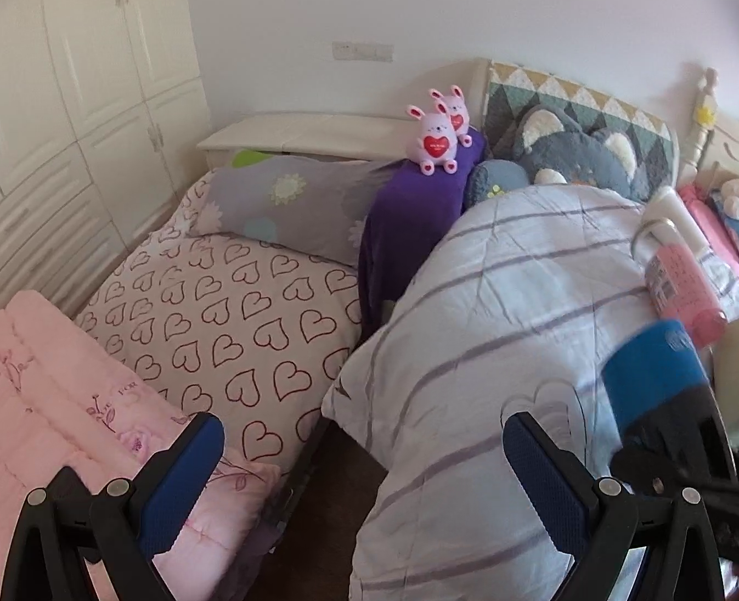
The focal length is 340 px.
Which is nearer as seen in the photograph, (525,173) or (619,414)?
(619,414)

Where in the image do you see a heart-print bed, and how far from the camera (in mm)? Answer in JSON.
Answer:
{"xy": [237, 319], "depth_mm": 795}

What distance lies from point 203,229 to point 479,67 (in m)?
1.054

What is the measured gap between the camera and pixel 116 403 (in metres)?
0.439

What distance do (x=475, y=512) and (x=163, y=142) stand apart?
1.859 meters

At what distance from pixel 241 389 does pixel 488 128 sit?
992mm

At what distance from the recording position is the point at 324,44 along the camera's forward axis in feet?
3.594

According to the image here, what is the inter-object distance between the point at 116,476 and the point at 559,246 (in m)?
0.621

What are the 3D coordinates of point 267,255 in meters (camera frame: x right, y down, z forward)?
(-0.297, -0.133, 0.952)

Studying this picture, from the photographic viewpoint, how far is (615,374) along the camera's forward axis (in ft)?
0.471

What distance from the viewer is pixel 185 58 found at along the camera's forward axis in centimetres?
122.3

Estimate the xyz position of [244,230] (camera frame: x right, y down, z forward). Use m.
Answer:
(-0.386, -0.222, 0.990)

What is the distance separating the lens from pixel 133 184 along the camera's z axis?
1265 mm

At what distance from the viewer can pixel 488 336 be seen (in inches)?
8.98

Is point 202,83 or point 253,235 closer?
point 253,235

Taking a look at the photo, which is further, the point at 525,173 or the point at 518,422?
the point at 525,173

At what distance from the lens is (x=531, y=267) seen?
0.905 ft

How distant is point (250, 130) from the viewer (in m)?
1.263
